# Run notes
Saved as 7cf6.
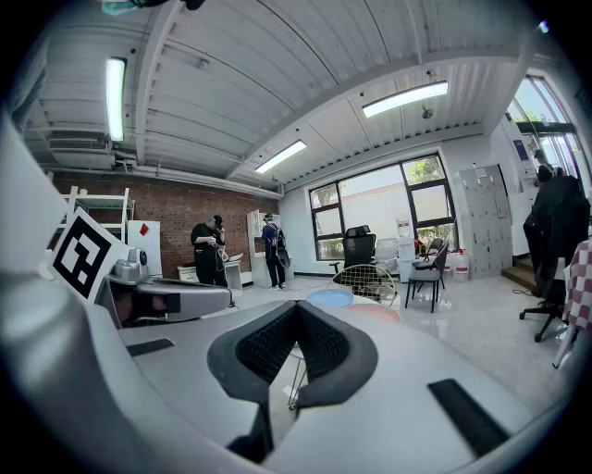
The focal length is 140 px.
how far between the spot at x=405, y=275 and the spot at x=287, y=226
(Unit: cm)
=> 342 cm
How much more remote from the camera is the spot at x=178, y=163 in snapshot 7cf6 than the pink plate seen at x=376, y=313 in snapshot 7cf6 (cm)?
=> 179 cm
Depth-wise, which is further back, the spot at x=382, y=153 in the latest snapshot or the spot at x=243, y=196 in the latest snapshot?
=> the spot at x=243, y=196 in the latest snapshot
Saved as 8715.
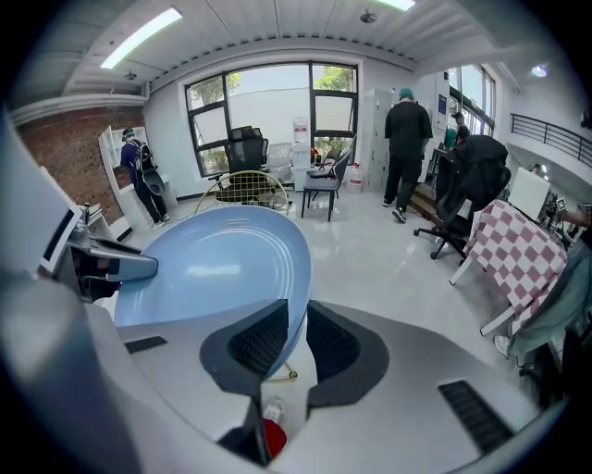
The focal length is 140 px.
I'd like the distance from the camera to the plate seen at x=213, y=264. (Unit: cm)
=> 17 cm
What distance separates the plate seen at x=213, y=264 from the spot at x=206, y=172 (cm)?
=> 364 cm
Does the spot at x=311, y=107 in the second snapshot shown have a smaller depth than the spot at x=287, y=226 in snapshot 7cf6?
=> yes
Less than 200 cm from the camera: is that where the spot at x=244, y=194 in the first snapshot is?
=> no
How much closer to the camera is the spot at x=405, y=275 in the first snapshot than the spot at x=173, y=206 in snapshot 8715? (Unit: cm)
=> 39 cm
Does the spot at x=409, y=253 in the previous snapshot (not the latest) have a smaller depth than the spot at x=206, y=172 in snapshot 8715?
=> yes
